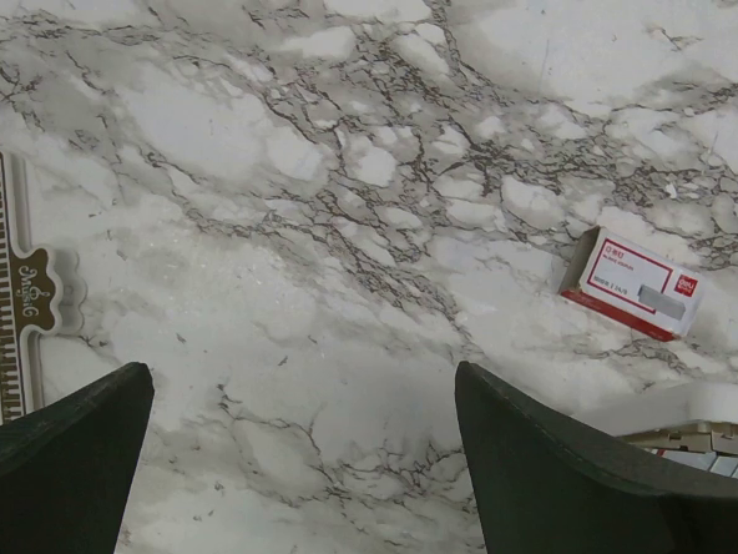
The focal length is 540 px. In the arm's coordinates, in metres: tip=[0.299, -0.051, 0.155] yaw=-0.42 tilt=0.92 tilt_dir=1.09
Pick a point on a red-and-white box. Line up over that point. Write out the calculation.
Red-and-white box: at (632, 286)
Spot straight below the gripper: (291, 353)
Offset right in the image ≈ 0.182 m
Offset up in the image ≈ 0.035 m
Image right, in the arm's axes = (cos(yaw), sin(yaw)) = (cos(-0.42), sin(-0.42)) = (0.913, -0.408)
Image up, in the arm's axes = (-sin(yaw), cos(yaw)) = (0.408, 0.913)
Move = offset right * image right + offset up * image up = 0.182 * (0.913, -0.408) + 0.035 * (0.408, 0.913) = (0.180, -0.042) m
Goal = tip + move = (0.299, -0.051) + (0.180, -0.042) = (0.479, -0.093) m
Length of the move = sqrt(0.180^2 + (-0.042)^2) = 0.185 m
Lined up already (within 0.02 m)? 0.185 >= 0.02, so no
